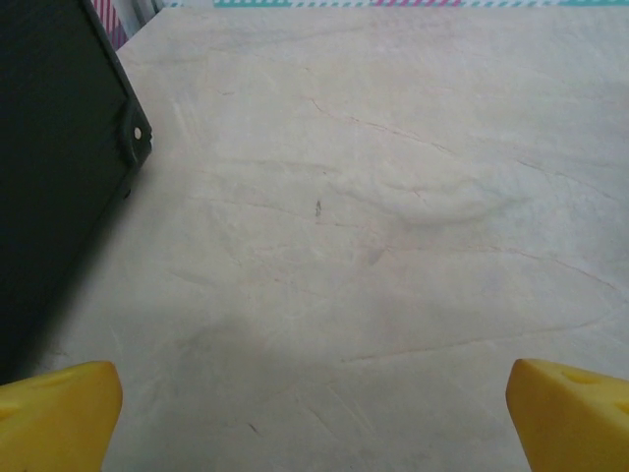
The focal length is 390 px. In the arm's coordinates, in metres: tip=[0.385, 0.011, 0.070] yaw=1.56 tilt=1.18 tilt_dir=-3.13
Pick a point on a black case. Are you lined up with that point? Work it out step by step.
Black case: at (49, 177)
Spot straight below the gripper: (320, 440)
Error right in the image ≈ -0.107 m
Error up in the image ≈ 0.088 m
Image right, in the arm's axes = (cos(yaw), sin(yaw)) = (cos(1.56), sin(1.56)) = (0.011, 1.000)
Image up, in the arm's axes = (-sin(yaw), cos(yaw)) = (-1.000, 0.011)
Move = error right × image right + error up × image up = -0.107 × (0.011, 1.000) + 0.088 × (-1.000, 0.011) = (-0.089, -0.106) m
New position = tip + move = (0.385, 0.011) + (-0.089, -0.106) = (0.296, -0.095) m
Distance to move = √((-0.089)² + (-0.106)²) = 0.138 m
Lined up (within 0.02 m)? 0.138 ≥ 0.02, so no
